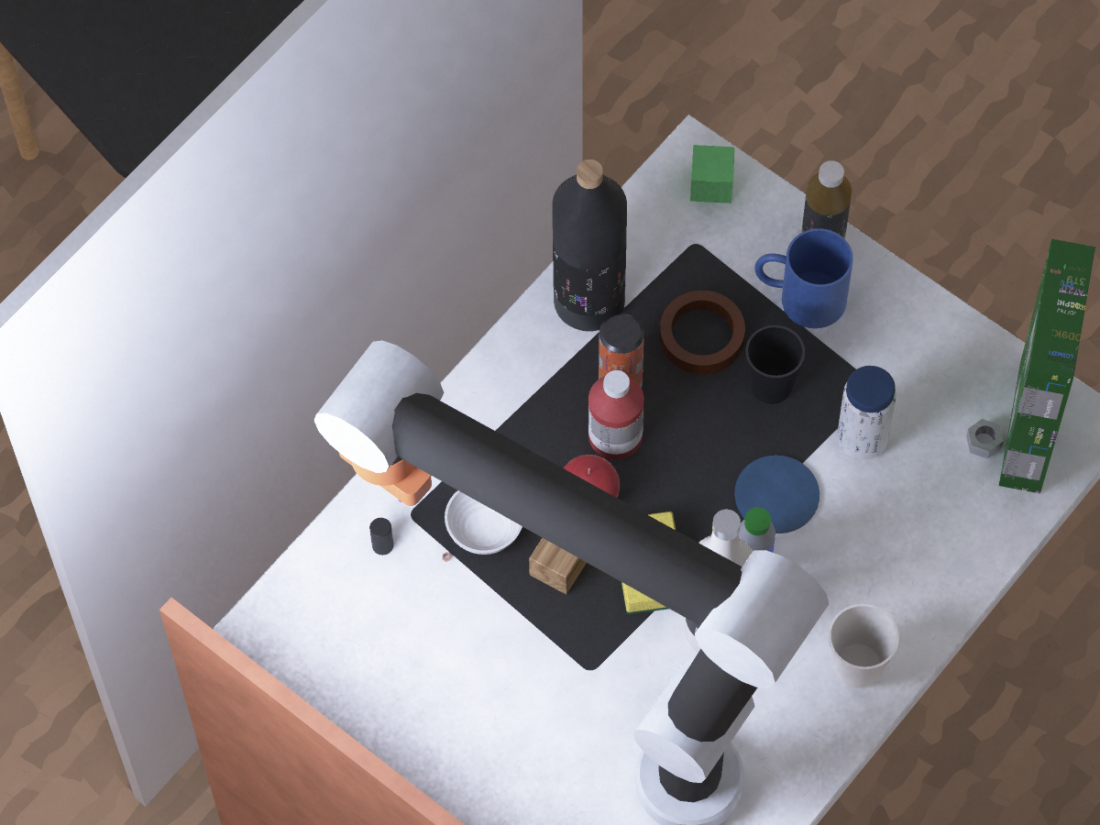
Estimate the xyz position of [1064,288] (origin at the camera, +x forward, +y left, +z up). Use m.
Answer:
(3.783, -0.581, 0.140)

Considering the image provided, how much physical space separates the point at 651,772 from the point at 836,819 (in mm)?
916

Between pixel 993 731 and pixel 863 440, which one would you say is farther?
pixel 993 731

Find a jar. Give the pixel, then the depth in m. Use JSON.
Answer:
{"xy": [866, 412], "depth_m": 3.916}

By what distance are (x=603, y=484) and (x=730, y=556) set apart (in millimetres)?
283

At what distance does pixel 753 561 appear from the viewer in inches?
130.44

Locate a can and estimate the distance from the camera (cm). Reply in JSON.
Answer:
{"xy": [621, 346], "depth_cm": 394.5}

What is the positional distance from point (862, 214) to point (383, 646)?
1.472m

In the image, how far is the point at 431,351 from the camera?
4543 millimetres

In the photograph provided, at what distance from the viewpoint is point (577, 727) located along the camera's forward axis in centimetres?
387.6

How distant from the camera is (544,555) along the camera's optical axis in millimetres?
3918

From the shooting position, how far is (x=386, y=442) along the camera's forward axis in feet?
11.242

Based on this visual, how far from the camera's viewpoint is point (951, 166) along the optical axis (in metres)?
5.139

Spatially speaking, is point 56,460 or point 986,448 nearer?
point 56,460

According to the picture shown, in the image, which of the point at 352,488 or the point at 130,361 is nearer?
the point at 130,361

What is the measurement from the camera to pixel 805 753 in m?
3.859

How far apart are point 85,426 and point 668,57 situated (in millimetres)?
1726

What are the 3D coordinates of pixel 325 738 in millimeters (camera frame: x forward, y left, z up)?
(3719, 249, -362)

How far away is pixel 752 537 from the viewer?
3.869 meters
